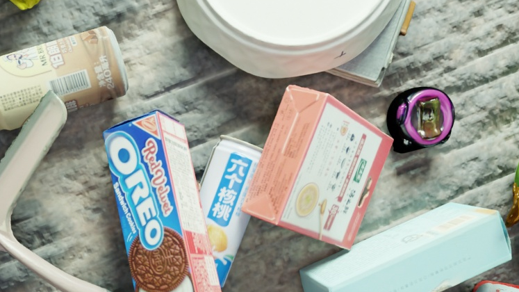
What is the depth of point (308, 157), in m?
0.543
